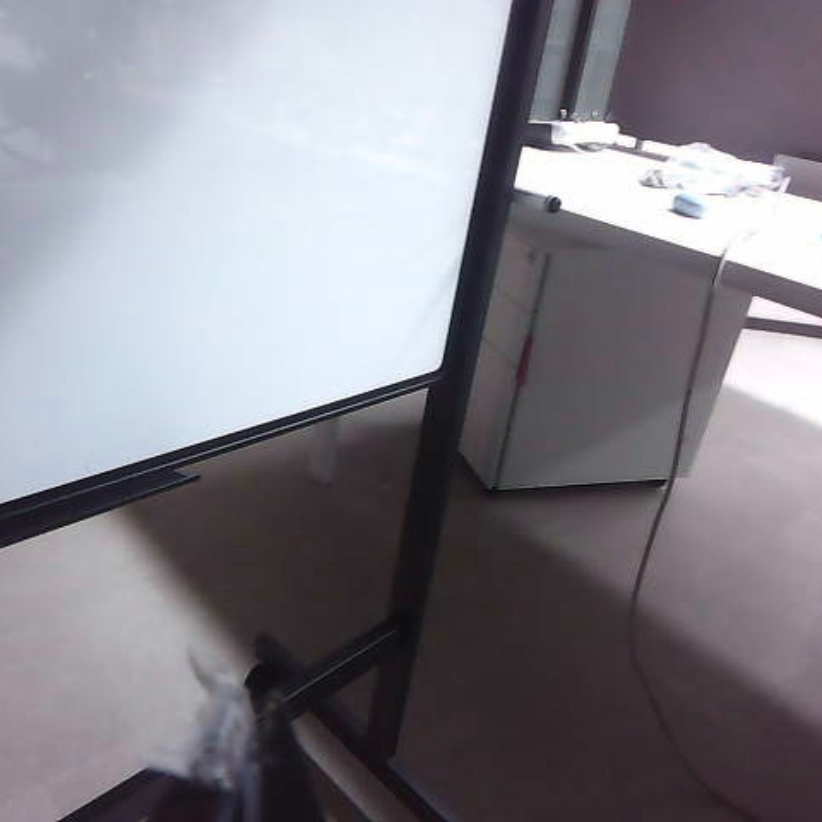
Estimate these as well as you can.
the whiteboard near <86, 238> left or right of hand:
Left
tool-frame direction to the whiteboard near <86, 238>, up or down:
Down
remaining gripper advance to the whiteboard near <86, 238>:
37.7cm
